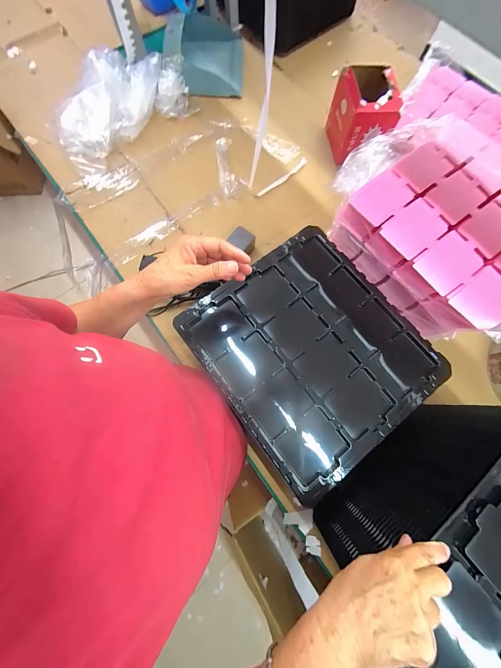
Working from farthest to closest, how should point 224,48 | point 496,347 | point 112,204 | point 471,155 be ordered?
point 224,48
point 112,204
point 496,347
point 471,155

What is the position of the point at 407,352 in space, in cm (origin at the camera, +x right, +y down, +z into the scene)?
(46.5, 5.2, 73.6)

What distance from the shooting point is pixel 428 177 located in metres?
0.445

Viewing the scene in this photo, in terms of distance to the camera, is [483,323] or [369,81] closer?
[483,323]

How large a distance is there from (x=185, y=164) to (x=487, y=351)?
3.080 feet

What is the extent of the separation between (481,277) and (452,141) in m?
0.268

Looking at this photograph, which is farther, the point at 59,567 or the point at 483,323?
the point at 483,323

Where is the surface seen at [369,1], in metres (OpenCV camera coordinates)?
(0.788, -2.199, 1.623)

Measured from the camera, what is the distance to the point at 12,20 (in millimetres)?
845

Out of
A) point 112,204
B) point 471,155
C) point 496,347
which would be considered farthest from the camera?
point 112,204

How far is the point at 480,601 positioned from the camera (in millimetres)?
253

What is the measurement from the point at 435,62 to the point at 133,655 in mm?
1200

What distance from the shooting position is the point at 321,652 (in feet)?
0.699

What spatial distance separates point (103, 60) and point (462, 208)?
38.16 inches

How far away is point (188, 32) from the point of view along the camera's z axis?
0.777 m

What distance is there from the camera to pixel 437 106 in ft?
2.199

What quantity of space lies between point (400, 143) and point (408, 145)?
0.017m

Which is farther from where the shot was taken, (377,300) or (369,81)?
(369,81)

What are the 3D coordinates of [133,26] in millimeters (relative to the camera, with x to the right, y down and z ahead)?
(-322, -844, 686)

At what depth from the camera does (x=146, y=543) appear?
184 mm

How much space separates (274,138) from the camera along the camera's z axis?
0.742 metres

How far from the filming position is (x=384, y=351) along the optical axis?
31.18 inches

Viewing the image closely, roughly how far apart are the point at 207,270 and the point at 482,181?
20.81 inches
